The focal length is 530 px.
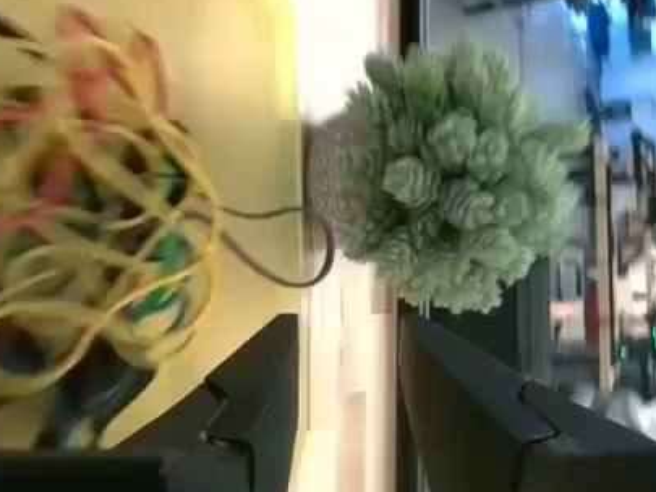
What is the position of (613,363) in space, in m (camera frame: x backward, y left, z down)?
(-2.721, -1.455, 0.601)

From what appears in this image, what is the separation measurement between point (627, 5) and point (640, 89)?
22.32 inches

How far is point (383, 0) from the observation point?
429 millimetres

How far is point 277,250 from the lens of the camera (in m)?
0.194

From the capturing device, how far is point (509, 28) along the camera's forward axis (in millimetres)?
3381

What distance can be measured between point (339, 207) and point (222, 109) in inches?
3.81

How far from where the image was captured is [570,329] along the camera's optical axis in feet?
9.582

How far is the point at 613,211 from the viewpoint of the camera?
2990 millimetres

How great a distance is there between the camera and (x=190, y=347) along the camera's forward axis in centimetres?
21.9

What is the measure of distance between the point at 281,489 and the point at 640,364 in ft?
11.529

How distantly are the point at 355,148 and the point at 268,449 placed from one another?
21.6 cm

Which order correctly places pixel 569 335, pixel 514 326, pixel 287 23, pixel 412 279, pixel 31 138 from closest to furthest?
pixel 31 138, pixel 287 23, pixel 412 279, pixel 514 326, pixel 569 335

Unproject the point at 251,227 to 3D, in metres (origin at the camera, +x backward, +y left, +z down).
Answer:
(-0.192, 0.028, -0.007)

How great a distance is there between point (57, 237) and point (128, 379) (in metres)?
0.052

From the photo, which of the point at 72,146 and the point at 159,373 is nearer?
the point at 72,146

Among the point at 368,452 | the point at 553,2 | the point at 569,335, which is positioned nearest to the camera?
the point at 368,452

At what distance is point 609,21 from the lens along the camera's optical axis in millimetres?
3534

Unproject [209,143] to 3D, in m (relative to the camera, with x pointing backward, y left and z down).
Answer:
(-0.213, 0.048, -0.041)

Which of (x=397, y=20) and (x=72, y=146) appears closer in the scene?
(x=72, y=146)

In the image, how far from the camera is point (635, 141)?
304.8 cm

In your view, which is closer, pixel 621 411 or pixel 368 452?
pixel 368 452

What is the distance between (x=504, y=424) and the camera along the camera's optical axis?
66 mm

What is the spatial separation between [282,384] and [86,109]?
4.21 inches
